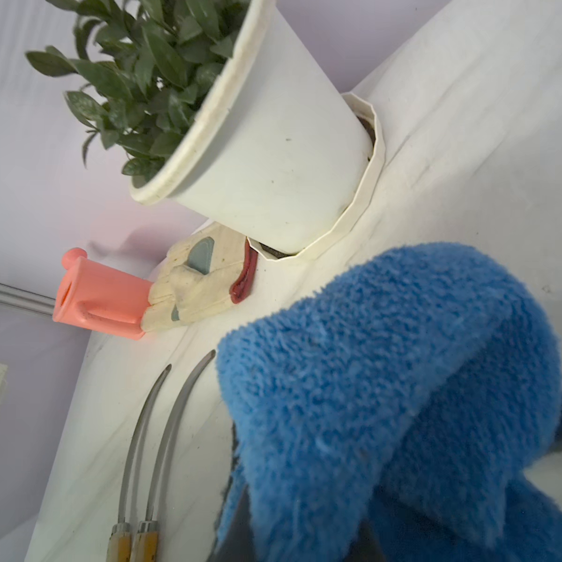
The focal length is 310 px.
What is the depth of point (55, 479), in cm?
58.1
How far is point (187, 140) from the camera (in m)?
0.166
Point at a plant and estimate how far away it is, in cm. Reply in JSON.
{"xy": [167, 41], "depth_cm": 16.5}
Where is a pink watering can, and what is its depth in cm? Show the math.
Location: (101, 297)
Opposite edges: (95, 330), (109, 267)
Size in pixels = sqrt((109 - 95)^2 + (330 - 267)^2) = 65 px
Physical size: about 9.4 cm
Depth = focal length * physical size / size in pixels = 310 * 9.4 / 65 = 44.8 cm
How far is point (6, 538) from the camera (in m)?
0.585
